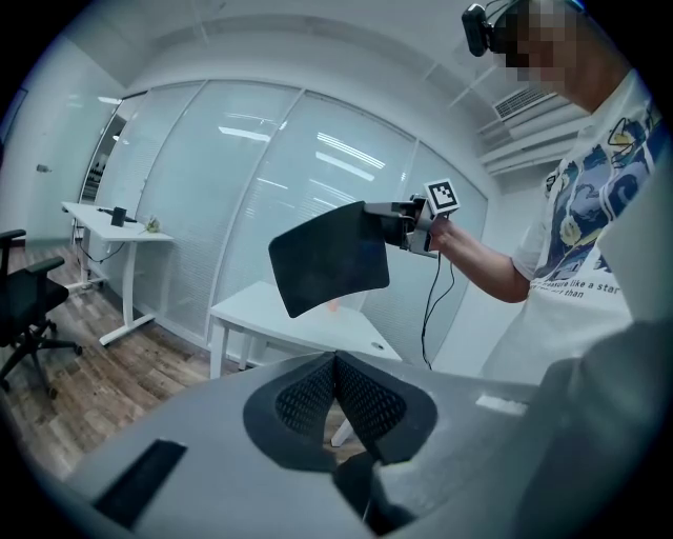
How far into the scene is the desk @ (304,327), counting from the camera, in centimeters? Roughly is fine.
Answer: The camera is 68 centimeters from the desk @ (304,327).
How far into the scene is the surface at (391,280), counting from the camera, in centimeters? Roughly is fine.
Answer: The camera is 131 centimeters from the surface at (391,280).
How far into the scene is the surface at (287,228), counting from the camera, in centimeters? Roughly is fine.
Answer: The camera is 113 centimeters from the surface at (287,228).
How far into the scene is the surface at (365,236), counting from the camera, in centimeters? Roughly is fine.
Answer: The camera is 33 centimeters from the surface at (365,236).
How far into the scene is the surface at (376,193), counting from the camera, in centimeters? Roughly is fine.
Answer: The camera is 122 centimeters from the surface at (376,193).
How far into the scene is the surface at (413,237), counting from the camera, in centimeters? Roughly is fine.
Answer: The camera is 30 centimeters from the surface at (413,237).
